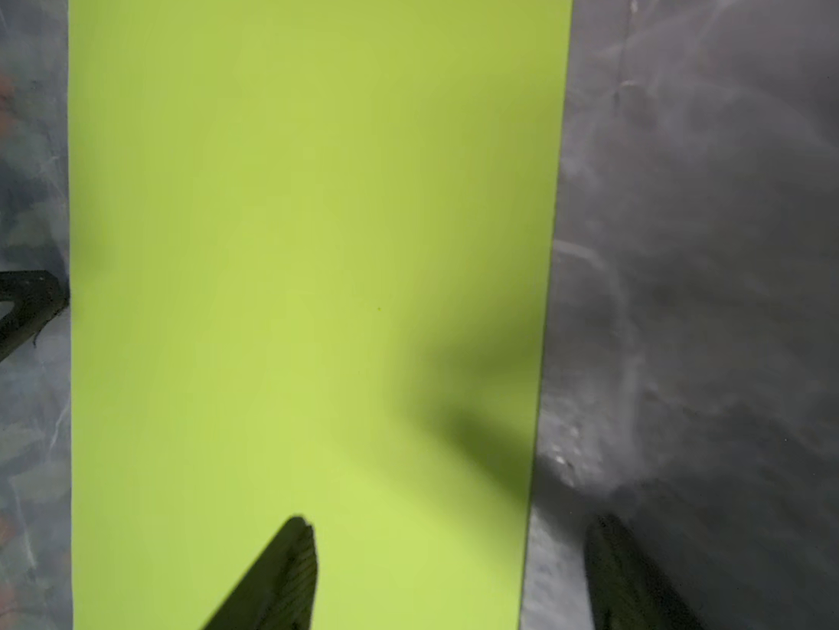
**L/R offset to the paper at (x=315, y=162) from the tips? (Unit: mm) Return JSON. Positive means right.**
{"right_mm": -32}

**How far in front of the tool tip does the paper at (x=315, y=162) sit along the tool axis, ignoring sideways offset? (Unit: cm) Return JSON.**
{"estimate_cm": 6}

